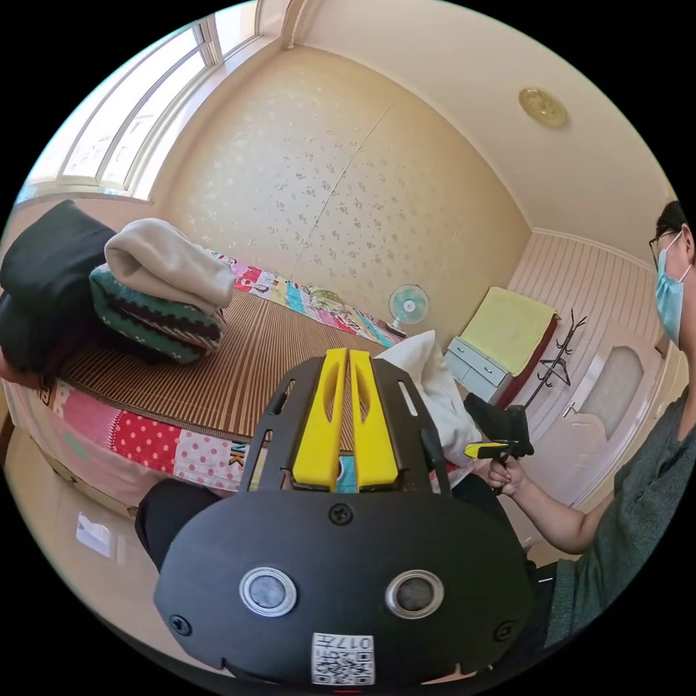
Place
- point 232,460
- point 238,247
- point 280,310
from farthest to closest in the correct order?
point 238,247
point 280,310
point 232,460

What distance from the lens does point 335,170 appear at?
1356 millimetres

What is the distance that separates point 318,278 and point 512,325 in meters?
2.237

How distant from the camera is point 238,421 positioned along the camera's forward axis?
0.319 meters

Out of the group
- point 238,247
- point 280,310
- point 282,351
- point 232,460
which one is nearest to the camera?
point 232,460

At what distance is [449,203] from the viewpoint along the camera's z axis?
1.683 meters

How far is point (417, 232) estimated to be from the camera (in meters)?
1.788

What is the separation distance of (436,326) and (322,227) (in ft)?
5.534

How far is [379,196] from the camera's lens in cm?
155.0

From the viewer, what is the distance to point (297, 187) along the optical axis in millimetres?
1365

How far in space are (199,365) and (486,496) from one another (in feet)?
2.844

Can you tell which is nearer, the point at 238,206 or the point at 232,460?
the point at 232,460

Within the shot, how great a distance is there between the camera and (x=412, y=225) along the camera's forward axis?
1.747 meters

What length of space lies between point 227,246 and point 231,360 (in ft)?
5.199

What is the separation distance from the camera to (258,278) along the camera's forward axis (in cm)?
135.1

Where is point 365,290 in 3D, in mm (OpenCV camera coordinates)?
(163, -640, 1963)

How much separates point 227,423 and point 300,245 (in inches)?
67.82

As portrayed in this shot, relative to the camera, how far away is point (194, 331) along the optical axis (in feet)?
0.981

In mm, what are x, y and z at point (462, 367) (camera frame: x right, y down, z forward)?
(1391, 155, 2281)

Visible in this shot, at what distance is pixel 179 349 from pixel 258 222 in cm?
164.2

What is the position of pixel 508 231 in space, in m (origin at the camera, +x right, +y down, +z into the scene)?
(2.158, -1.670, 1.958)

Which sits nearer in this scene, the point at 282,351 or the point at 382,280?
the point at 282,351

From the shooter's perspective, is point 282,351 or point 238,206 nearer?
point 282,351
